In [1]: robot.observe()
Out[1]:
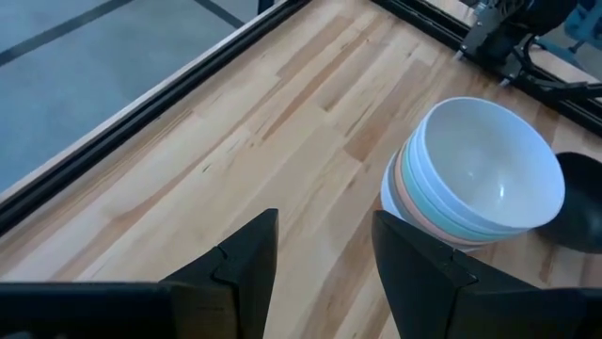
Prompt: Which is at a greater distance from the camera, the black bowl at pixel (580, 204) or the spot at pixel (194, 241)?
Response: The black bowl at pixel (580, 204) sits farther back.

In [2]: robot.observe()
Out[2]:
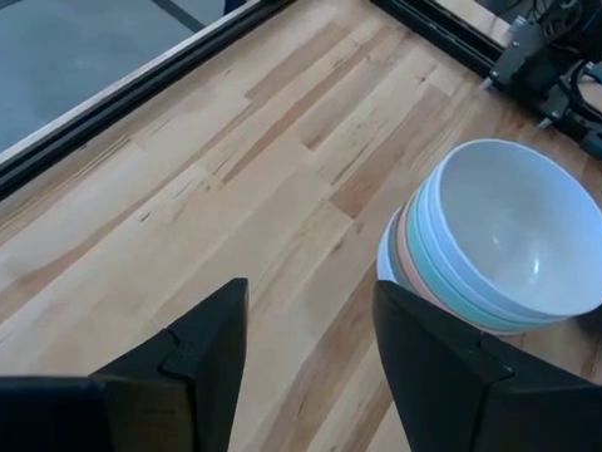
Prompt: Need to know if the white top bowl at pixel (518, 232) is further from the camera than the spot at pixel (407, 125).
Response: No.

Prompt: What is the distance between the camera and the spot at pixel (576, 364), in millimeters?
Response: Somewhere near 466 mm.

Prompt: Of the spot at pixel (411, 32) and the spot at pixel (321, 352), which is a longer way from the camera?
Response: The spot at pixel (411, 32) is deeper.

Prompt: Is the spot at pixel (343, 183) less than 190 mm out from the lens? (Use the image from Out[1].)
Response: No.

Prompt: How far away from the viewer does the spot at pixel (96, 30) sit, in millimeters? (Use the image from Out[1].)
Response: Estimated at 1615 mm.

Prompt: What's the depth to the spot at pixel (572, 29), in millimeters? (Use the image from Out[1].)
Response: It's 1826 mm away.

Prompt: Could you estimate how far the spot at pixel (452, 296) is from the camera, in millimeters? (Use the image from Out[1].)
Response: Somewhere near 61 mm.

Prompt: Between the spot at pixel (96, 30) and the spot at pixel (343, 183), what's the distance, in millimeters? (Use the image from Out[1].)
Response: 1825 mm or so.

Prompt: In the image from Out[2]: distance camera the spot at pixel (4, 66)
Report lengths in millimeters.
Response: Approximately 1454 mm.

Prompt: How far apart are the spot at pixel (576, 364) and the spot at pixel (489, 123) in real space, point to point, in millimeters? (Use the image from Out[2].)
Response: Around 349 mm.

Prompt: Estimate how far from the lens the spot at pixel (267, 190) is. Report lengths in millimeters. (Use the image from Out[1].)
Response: 418 mm from the camera.

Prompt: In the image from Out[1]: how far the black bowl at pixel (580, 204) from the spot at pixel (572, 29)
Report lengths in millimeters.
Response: That's roughly 2016 mm.

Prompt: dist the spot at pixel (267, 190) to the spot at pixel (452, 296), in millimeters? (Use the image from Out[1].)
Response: Roughly 365 mm in a straight line.

